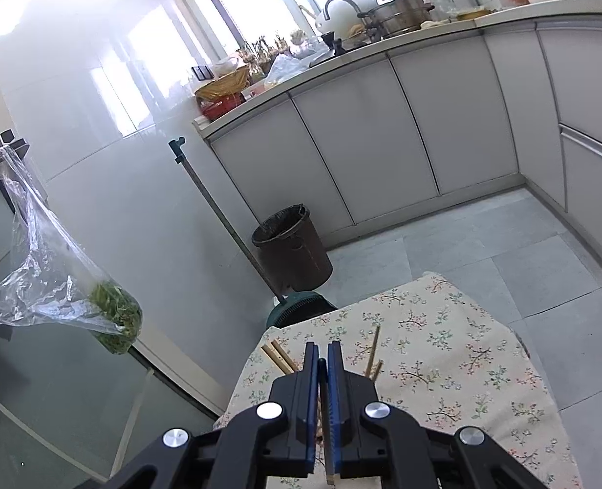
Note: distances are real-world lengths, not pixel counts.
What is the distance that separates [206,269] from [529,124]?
1.267 m

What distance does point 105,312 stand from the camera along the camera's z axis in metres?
0.363

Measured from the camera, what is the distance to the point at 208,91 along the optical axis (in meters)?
1.172

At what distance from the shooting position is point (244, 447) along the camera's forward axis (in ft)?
0.195

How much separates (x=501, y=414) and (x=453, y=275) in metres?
0.691

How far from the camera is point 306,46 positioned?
57.00 inches

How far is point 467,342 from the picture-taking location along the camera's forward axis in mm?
432

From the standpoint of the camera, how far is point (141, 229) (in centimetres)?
76.8

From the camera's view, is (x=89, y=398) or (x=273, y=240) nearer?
(x=89, y=398)

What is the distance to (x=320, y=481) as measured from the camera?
363 mm

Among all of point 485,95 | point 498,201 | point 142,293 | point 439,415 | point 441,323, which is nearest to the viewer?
point 439,415

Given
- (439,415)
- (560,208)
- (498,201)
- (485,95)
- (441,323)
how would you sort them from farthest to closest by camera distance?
(498,201), (485,95), (560,208), (441,323), (439,415)

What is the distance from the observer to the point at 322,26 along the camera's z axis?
1.147 metres

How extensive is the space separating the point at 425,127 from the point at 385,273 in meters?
0.616

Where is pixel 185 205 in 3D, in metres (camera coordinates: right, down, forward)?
(-0.398, -0.139, 0.982)

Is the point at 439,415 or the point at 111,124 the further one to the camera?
the point at 111,124

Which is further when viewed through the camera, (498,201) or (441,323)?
(498,201)

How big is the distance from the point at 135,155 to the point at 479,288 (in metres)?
1.170

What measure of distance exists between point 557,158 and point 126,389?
1.330 m

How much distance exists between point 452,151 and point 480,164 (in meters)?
0.144

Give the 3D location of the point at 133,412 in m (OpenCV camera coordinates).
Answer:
(-0.327, 0.304, 0.441)

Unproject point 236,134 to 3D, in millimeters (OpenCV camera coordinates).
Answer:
(-276, -470, 1197)

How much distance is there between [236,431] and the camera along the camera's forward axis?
65 millimetres
